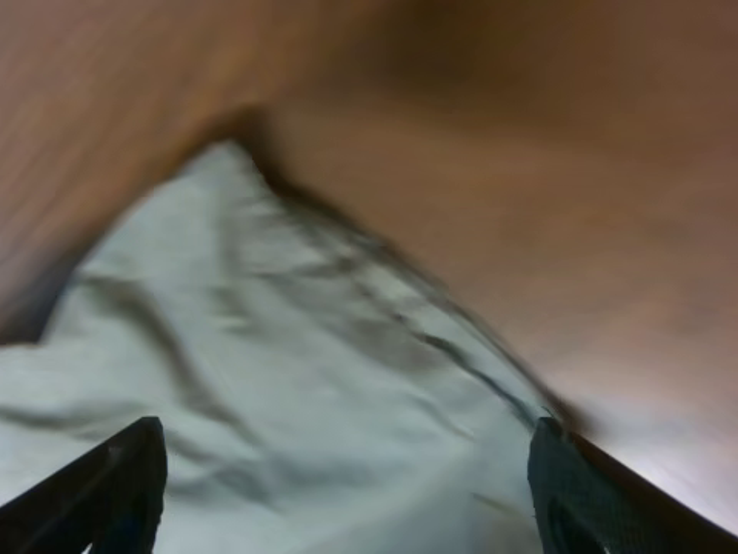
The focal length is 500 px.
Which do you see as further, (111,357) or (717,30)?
(111,357)

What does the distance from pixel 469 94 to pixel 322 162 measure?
0.067 metres

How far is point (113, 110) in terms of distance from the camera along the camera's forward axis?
9.80 inches

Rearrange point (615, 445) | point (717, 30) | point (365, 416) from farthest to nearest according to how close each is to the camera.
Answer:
point (365, 416) > point (615, 445) > point (717, 30)

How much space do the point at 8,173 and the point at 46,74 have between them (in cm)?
6.3

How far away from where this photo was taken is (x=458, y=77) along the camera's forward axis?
19.7 centimetres

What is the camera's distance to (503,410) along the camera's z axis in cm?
21.1

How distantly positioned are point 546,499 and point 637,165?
0.136 m

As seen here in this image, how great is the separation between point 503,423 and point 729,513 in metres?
0.084

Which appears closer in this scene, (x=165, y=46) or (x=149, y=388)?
(x=165, y=46)

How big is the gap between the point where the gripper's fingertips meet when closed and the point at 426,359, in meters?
0.126

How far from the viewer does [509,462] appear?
213 millimetres

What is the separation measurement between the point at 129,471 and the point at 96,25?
24.6 cm

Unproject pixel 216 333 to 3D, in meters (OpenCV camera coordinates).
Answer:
(-0.078, 0.028, 0.250)

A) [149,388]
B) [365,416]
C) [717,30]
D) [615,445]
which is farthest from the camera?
[149,388]

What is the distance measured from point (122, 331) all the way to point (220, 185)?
0.340ft

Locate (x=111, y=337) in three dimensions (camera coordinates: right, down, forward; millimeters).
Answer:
(-144, 34, 272)

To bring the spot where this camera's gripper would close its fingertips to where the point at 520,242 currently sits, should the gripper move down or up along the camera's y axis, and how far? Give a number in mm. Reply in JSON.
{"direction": "up", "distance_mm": 48}

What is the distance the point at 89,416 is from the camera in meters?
0.286

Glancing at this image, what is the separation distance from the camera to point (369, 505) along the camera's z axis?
0.777 feet

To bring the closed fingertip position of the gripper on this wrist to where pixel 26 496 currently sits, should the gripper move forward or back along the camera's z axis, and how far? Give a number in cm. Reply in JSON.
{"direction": "back", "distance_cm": 2.9}

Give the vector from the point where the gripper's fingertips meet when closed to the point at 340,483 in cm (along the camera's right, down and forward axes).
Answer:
(-0.9, 6.5, 14.5)

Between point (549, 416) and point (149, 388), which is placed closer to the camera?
point (549, 416)

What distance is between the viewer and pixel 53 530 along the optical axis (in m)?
0.065

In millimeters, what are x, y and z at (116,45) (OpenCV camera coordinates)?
(-127, -116, 242)

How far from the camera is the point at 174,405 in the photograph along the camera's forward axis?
265 mm

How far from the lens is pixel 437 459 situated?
0.731ft
